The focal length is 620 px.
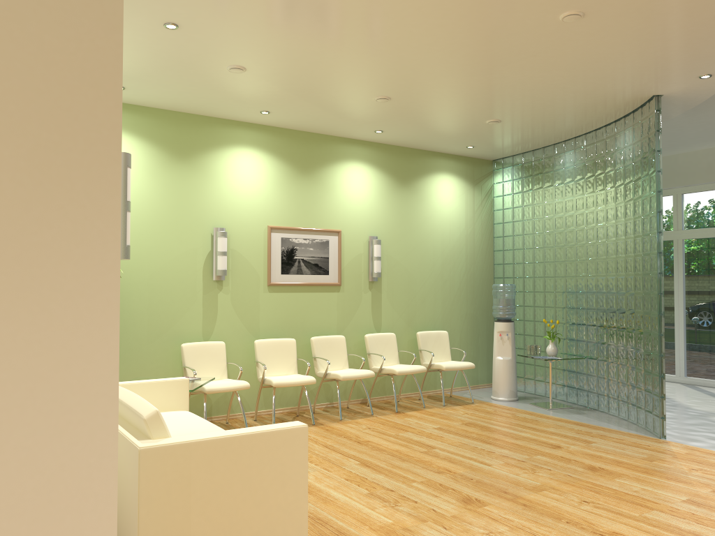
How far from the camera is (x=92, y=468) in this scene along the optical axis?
2291mm

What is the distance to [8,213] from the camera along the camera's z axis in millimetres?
2160

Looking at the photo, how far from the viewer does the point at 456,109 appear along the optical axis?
6.59 metres

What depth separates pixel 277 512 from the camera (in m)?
3.16

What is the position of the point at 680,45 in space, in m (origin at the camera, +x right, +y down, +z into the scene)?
(2.51, -1.74, 4.82)

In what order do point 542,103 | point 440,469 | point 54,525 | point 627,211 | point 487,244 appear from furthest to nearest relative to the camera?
point 487,244 → point 627,211 → point 542,103 → point 440,469 → point 54,525

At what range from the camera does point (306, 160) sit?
7.49 meters

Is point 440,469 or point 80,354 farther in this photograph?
point 440,469

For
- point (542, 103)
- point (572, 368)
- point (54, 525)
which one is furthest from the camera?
point (572, 368)

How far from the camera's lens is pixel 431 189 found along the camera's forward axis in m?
8.56

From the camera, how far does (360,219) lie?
7.90 metres

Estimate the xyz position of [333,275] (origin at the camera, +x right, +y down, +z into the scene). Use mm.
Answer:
(-298, 91, 7654)

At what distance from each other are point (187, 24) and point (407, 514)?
3706 mm

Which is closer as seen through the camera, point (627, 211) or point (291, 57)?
point (291, 57)

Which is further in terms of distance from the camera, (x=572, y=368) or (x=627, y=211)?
(x=572, y=368)

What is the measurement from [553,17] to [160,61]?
3132 mm

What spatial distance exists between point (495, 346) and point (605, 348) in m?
1.40

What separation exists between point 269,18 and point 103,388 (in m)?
3.01

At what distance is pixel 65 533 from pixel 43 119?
4.91ft

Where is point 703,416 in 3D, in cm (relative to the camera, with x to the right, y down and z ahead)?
(393, 168, 703)

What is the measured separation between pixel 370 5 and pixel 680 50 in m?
2.60

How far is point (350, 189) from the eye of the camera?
25.7ft

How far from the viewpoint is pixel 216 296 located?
269 inches
